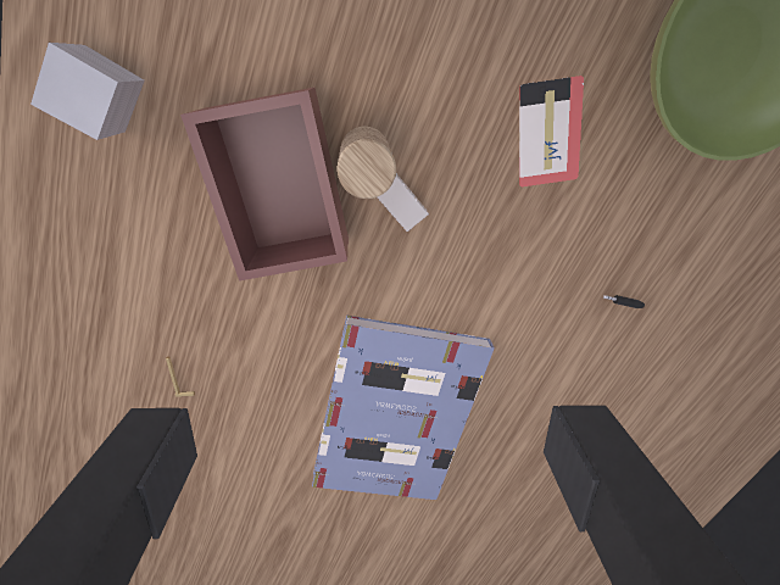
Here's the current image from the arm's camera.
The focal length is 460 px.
Q1. Fingertips: closer than 20 cm to the bin located at x=271, y=182?
1) Yes
2) No
A1. 2

Q2. Fingertips: closer than 20 cm to the card located at x=550, y=131?
1) Yes
2) No
A2. 2

Q3. Fingertips: closer than 54 cm to the cube located at x=85, y=90?
1) Yes
2) No
A3. 1

Q4. Fingertips: closer than 50 cm to the cylinder located at x=366, y=163?
1) Yes
2) No
A4. 1

Q5. Fingertips: closer than 20 cm to the book located at x=397, y=407?
1) Yes
2) No
A5. 2

Q6. Fingertips: closer than 70 cm to point x=45, y=194?
1) No
2) Yes
A6. 2

Q7. How far are the pincers' tips from point x=295, y=351?
1) 28.6 cm
2) 60.2 cm
3) 87.3 cm
4) 41.5 cm
A7. 4

